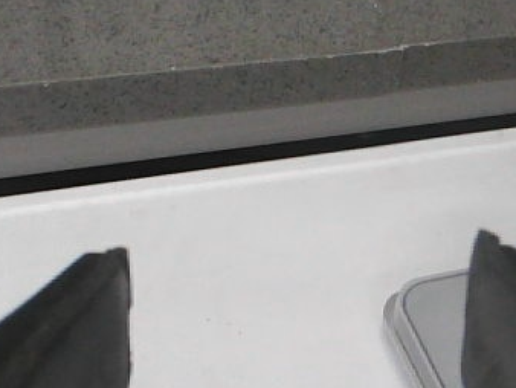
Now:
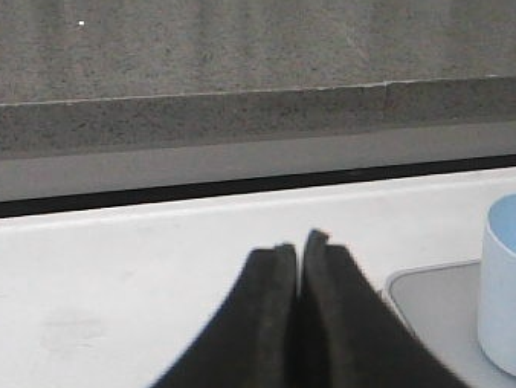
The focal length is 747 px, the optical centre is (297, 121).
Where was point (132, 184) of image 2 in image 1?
[122, 160]
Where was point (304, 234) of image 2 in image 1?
[311, 216]
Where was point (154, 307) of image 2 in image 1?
[149, 313]
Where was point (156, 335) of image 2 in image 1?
[150, 348]
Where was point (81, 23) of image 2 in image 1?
out of view
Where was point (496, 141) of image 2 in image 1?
out of view
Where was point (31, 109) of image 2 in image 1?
[3, 92]
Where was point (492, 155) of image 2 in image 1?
out of view
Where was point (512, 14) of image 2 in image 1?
out of view
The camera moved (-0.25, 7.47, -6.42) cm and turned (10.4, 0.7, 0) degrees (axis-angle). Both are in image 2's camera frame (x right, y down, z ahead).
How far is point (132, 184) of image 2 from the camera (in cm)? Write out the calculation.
In image 1: (122, 160)
Lens distortion: small
Without the rotation = (122, 160) rotated by (-10.4, -0.7, 0) degrees = (108, 299)
Shift in y = 299 - 184 = 115 px
Pixels from centre = 299 - 121 = 178 px
Depth = (focal length * move down - pixels from centre * move ahead) / shift = (747 * 7.47 - 178 * (-6.42)) / 115 = (5580.09 - (-1142.76)) / 115 = 6722.85 / 115 = 58.5 cm
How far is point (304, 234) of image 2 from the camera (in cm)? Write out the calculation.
In image 1: (311, 216)
Lens distortion: small
Without the rotation = (311, 216) rotated by (-10.4, -0.7, 0) degrees = (302, 359)
Shift in y = 359 - 234 = 125 px
Pixels from centre = 359 - 121 = 238 px
Depth = (focal length * move down - pixels from centre * move ahead) / shift = (747 * 7.47 - 238 * (-6.42)) / 125 = (5580.09 - (-1527.96)) / 125 = 7108.05 / 125 = 56.9 cm
